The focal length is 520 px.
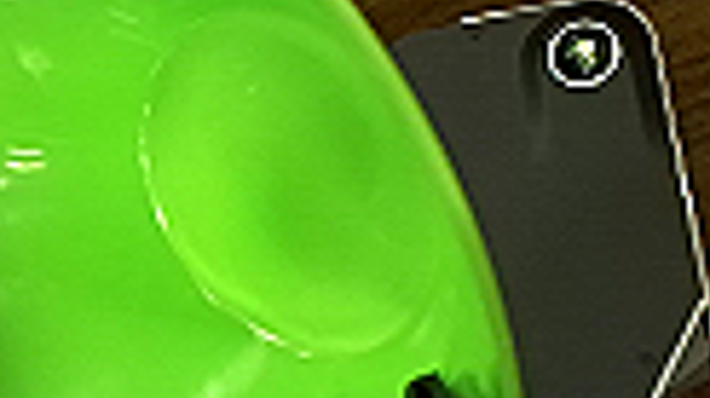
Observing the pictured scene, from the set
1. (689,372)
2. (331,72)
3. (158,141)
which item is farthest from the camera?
(689,372)

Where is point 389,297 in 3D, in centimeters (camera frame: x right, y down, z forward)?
(1.1, 3.0, 16.0)

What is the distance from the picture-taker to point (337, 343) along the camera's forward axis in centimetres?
17.5

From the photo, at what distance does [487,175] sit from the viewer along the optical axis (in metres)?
0.454

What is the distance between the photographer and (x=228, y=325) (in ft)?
0.622

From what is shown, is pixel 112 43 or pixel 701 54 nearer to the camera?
pixel 112 43

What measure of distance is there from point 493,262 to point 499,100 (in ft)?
0.468

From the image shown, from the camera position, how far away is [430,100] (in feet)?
1.577

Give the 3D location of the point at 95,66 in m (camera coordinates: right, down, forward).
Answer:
(-0.082, -0.042, 0.167)

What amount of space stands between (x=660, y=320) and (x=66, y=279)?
15.83 inches

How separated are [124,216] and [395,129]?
0.367 ft

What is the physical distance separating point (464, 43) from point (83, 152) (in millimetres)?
374

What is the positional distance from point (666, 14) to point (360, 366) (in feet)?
2.082

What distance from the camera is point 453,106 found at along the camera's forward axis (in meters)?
0.470

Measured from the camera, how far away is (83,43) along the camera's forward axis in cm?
16.2

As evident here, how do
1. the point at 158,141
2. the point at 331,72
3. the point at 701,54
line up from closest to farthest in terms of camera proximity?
the point at 331,72 → the point at 158,141 → the point at 701,54

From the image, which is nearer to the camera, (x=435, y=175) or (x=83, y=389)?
(x=435, y=175)

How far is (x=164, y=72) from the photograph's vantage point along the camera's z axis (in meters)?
0.169

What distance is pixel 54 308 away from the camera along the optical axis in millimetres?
183

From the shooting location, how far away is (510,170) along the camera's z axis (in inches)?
17.62

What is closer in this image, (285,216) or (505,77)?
(285,216)

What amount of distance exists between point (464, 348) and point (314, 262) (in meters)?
0.062

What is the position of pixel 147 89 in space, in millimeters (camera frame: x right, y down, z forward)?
(-68, -36, 173)
